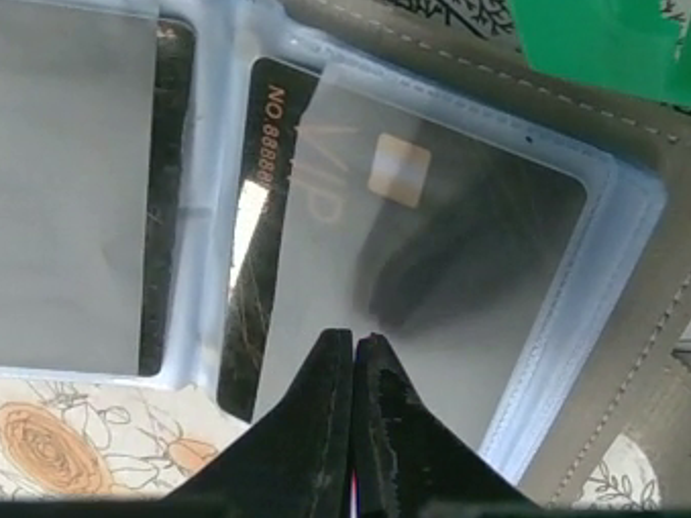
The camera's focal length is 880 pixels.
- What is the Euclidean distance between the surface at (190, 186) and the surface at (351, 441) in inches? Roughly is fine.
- Approx. 3 in.
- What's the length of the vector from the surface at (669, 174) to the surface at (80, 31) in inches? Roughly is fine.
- Approx. 3 in.
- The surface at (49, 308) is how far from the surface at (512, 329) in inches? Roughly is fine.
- Approx. 4 in.
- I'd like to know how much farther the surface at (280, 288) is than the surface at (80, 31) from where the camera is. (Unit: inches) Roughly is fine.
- Approx. 1 in.
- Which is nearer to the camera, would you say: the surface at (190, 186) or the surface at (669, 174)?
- The surface at (669, 174).
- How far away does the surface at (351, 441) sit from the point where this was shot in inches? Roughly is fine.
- Approx. 4 in.
